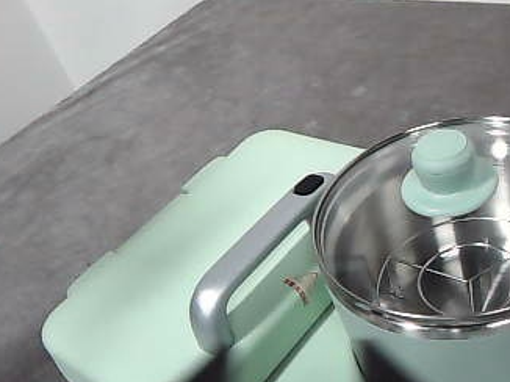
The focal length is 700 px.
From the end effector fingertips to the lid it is 274 millimetres.
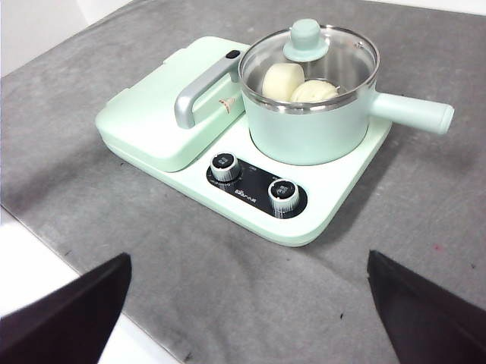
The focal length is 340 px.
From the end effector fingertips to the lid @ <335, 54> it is 347 millimetres.
